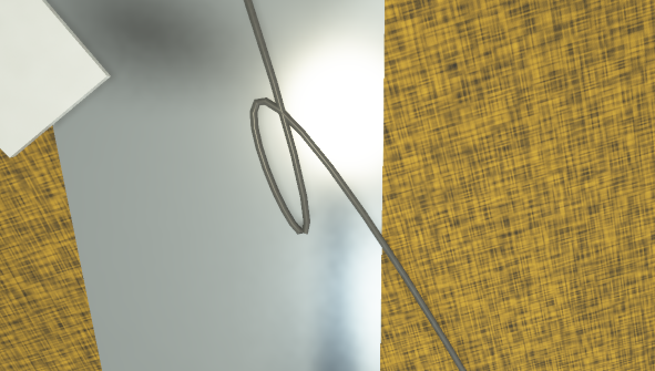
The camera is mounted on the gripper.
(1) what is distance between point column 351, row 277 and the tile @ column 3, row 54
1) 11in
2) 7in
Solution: 1
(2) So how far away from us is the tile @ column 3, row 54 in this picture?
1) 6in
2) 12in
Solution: 2
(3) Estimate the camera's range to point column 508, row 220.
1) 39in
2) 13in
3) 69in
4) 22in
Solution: 2
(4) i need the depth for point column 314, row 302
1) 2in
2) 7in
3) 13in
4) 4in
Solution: 3
